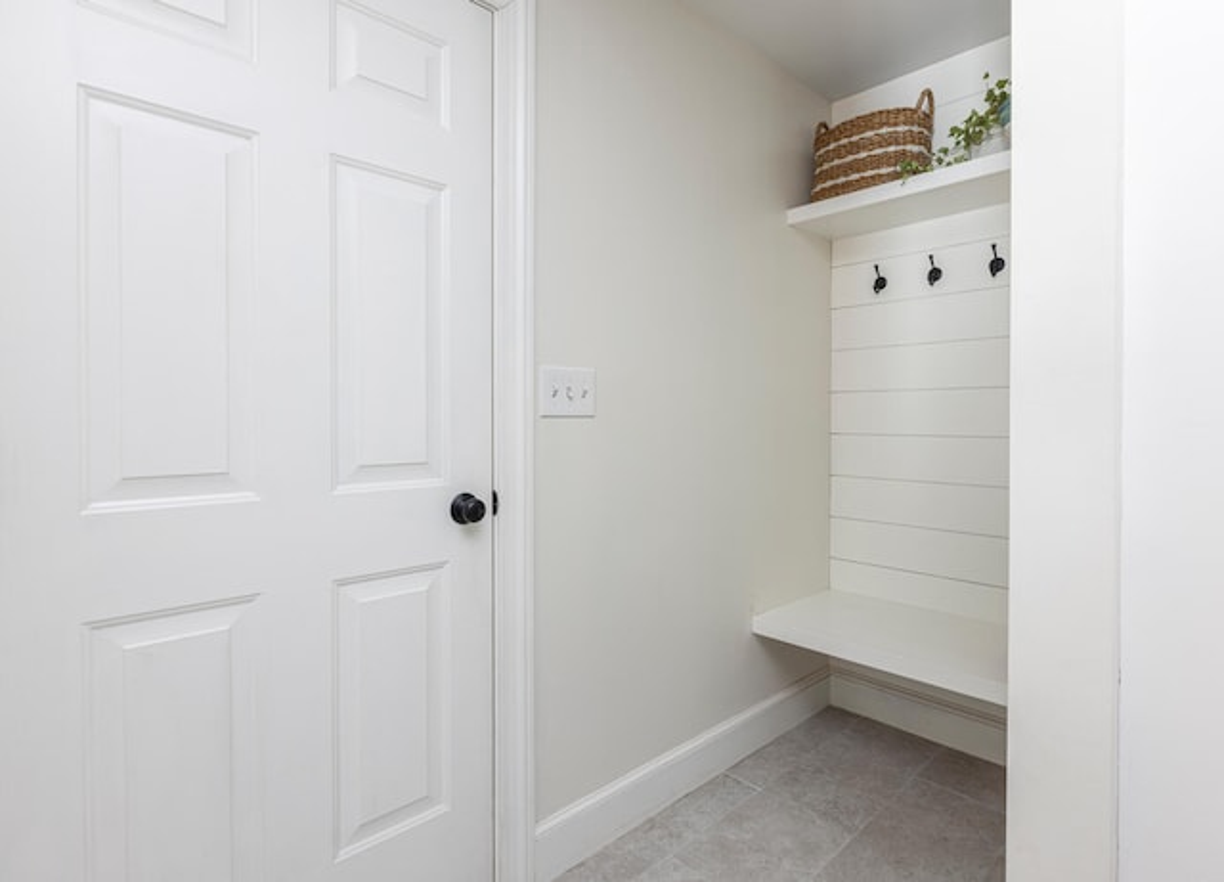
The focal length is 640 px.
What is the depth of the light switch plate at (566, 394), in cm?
156.2
